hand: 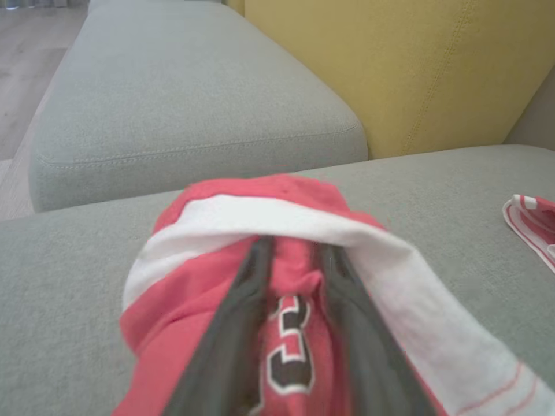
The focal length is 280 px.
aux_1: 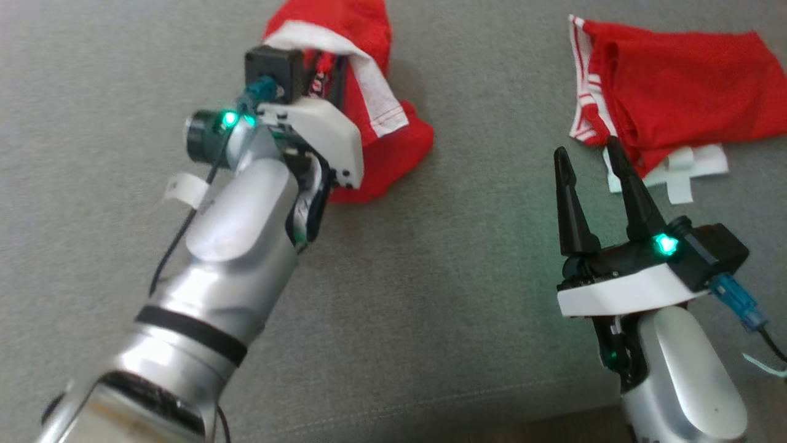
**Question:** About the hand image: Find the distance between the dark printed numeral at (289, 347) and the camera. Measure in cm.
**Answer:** roughly 7.0 cm

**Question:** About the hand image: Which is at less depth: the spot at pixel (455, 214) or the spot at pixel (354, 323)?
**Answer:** the spot at pixel (354, 323)

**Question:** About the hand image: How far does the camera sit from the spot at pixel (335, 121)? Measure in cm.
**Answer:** roughly 51.0 cm

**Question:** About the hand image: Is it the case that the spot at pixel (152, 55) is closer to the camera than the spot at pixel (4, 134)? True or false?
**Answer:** true

